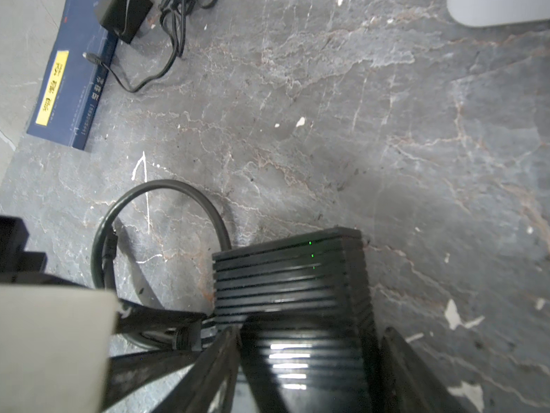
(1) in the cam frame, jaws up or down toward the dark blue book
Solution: up
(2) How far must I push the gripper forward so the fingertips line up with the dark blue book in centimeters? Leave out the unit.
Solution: 25
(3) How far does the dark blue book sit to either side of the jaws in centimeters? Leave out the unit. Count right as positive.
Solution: -27
